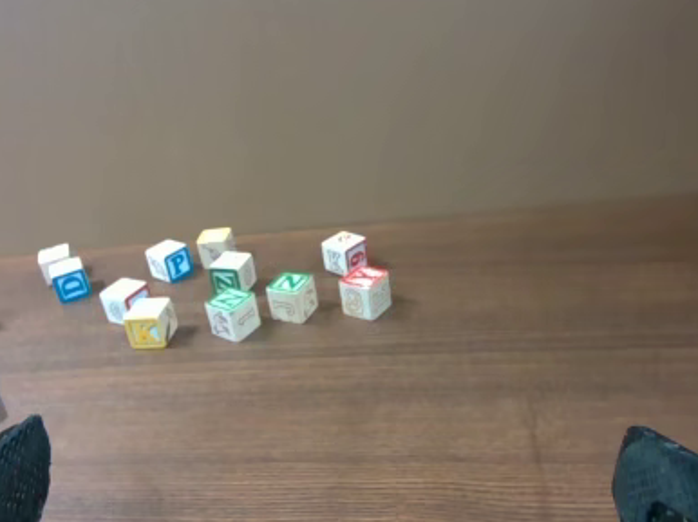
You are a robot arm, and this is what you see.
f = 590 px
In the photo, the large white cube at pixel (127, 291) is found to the left of the gripper.
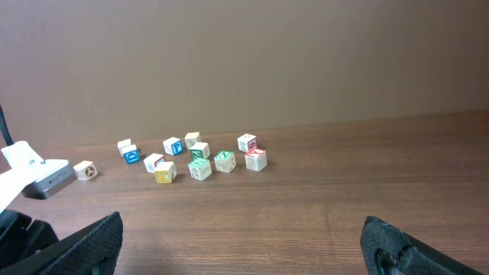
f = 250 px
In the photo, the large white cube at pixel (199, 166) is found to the left of the gripper.
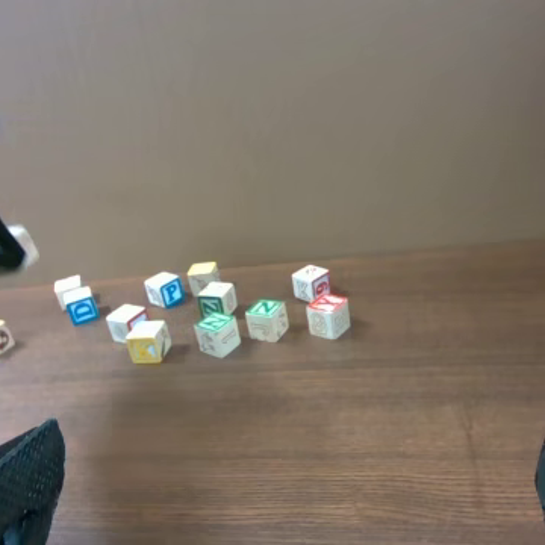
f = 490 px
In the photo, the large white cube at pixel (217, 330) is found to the left of the gripper.
